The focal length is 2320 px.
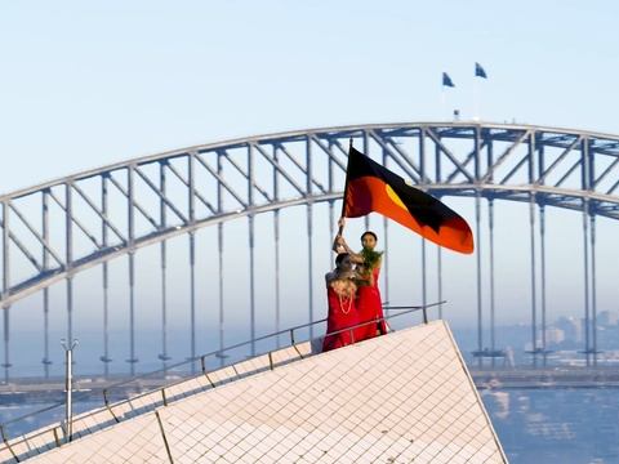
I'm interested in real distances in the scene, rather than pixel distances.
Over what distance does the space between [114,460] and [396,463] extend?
4.58m

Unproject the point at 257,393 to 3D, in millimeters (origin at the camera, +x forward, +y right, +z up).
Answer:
(35789, -805, -2494)

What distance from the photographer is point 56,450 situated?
33.8 m

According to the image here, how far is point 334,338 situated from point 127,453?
4663mm

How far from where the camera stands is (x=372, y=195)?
3959 cm

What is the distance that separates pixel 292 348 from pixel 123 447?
5493mm

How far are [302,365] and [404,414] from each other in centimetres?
179

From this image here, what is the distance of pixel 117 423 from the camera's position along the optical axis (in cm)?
3490

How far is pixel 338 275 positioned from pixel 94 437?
5.05 m

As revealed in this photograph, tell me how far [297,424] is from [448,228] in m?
4.92

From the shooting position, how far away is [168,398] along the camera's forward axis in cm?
3658

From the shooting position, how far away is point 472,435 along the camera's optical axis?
3679 centimetres

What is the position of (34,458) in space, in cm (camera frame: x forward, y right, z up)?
(3375, -400, -329)

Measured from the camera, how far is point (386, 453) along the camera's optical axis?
118ft

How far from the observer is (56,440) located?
34.4 metres

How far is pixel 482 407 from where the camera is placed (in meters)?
37.2

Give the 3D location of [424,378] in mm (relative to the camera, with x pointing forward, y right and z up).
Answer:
(37267, 1853, -2350)

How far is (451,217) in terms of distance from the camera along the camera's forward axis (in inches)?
1520
